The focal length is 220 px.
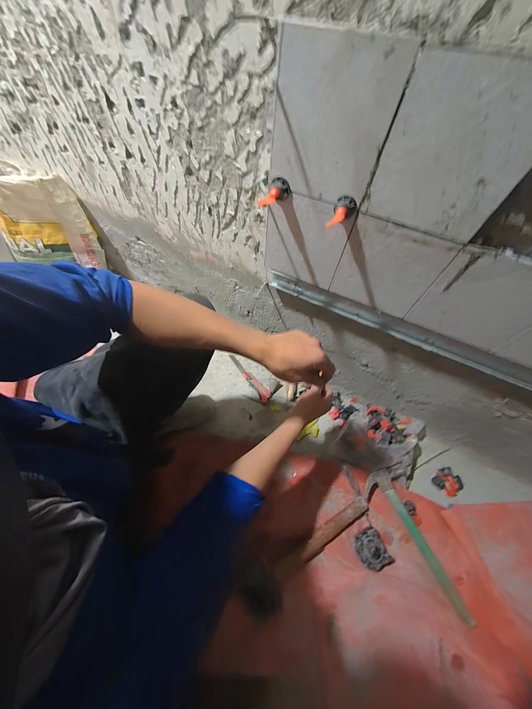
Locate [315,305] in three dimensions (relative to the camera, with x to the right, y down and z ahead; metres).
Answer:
(0.111, -0.110, 0.499)

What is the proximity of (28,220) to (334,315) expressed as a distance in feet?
2.782

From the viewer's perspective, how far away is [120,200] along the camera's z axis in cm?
56.3

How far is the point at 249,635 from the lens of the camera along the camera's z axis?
391 mm

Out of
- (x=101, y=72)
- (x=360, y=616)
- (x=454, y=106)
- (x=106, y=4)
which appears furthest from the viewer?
(x=360, y=616)

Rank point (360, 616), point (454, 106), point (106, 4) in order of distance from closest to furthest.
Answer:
point (454, 106)
point (106, 4)
point (360, 616)

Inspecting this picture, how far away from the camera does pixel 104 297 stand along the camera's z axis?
0.863ft

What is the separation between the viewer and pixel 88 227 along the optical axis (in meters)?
0.667

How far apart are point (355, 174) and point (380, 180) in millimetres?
34

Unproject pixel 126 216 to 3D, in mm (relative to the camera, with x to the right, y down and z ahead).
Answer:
(-369, -366, 593)

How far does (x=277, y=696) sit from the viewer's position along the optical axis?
378 millimetres

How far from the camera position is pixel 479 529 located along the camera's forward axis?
54.7 cm

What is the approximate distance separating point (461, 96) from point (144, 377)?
0.508m

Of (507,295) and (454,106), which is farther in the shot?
(507,295)

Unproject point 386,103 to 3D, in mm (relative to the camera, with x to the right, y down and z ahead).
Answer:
(130, -272, 242)

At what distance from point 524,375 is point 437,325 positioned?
0.591 feet

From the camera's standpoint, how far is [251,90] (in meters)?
0.302

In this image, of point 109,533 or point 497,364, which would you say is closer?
point 109,533

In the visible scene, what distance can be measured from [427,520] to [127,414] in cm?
71.6

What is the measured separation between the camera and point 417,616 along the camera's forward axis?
43.3 centimetres

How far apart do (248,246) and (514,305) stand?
1.511ft

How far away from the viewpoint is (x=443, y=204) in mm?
279

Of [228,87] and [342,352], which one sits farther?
[342,352]
